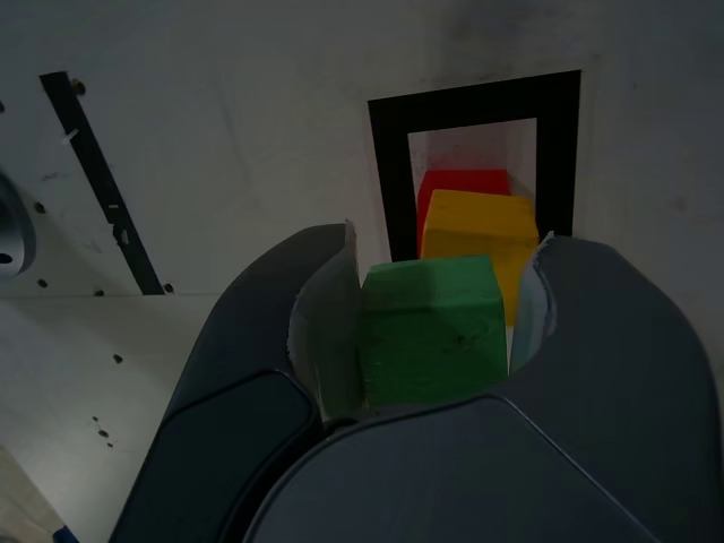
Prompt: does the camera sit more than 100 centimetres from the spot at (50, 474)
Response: No

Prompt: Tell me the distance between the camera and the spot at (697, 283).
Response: 22.5 centimetres

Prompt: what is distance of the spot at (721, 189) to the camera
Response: 20.2 centimetres

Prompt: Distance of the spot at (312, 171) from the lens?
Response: 24.3 centimetres

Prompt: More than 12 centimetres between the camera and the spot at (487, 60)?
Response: Yes

